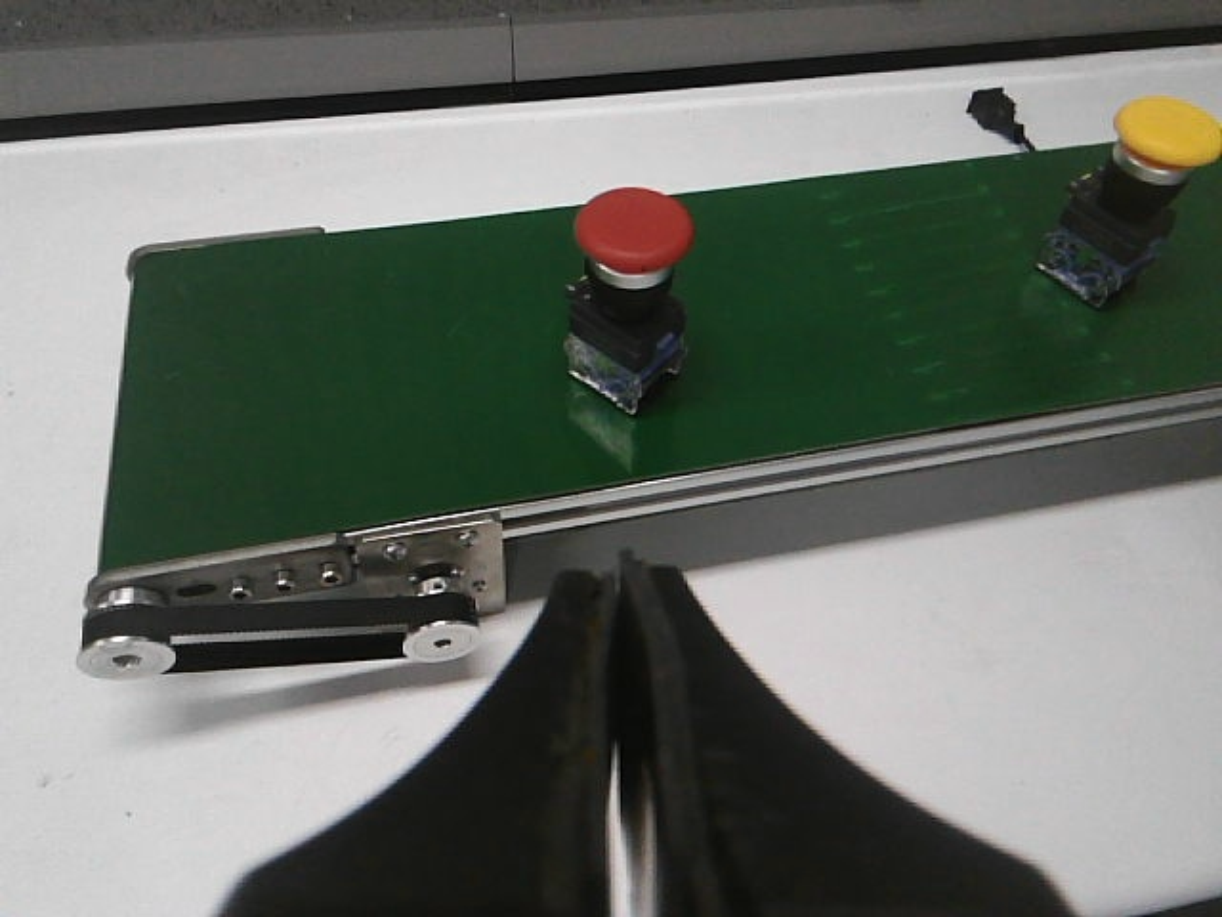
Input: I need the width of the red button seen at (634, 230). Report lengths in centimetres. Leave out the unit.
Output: 3.8
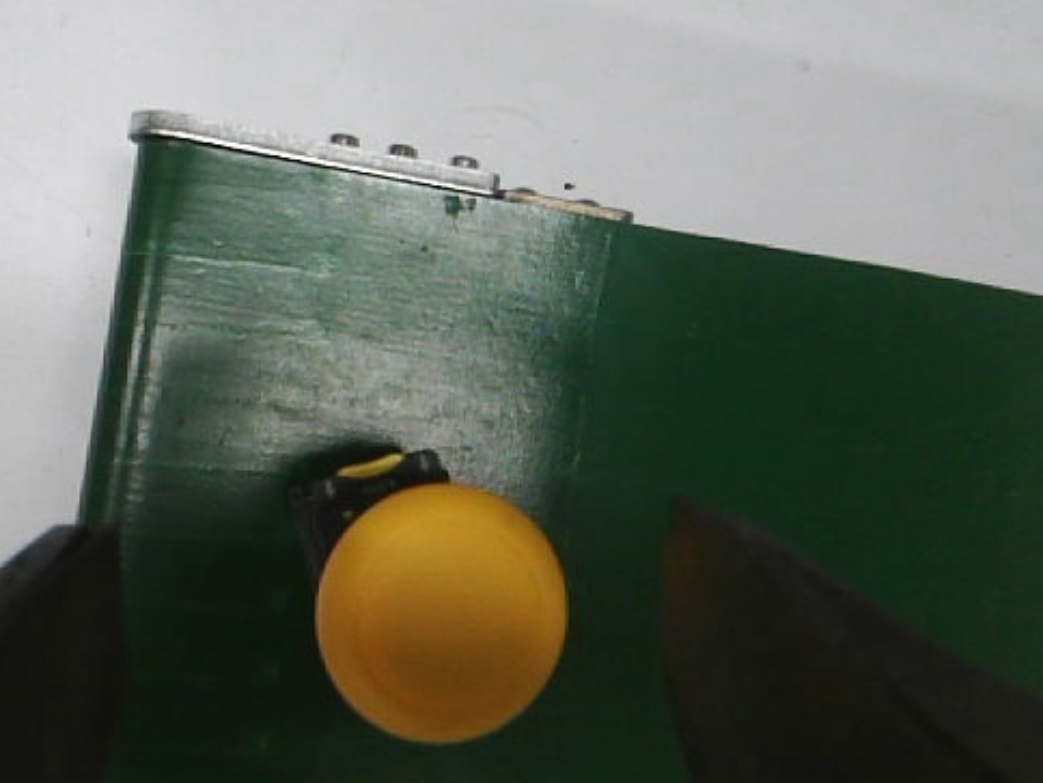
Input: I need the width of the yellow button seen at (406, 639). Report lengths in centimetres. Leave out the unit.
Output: 4.1
